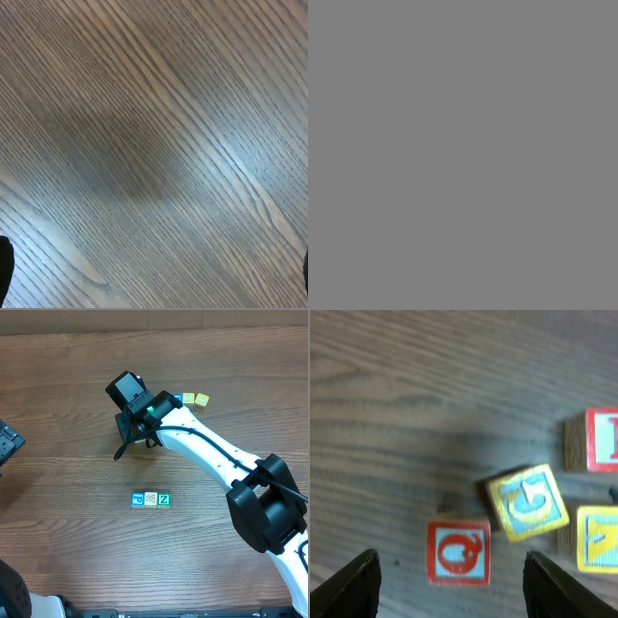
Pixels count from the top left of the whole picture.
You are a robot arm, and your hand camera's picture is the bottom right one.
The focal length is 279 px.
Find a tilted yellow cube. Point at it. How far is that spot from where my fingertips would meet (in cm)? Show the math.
Where the fingertips would meet: at (449, 564), depth ≈ 9.5 cm
Tilted yellow cube: at (526, 502), depth ≈ 12.7 cm
Ahead = object depth - fingertip depth = 12.7 - 9.5 = 3.2 cm
Right of the fingertips ≈ 3.5 cm
Down from the fingertips ≈ -1.7 cm
Total distance = sqrt(ahead^2 + right^2 + down^2) = sqrt(3.2^2 + 3.5^2 + (-1.7)^2) = 5.0 cm
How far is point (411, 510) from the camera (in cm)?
16.0
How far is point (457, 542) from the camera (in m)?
0.128
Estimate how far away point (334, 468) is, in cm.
16.4
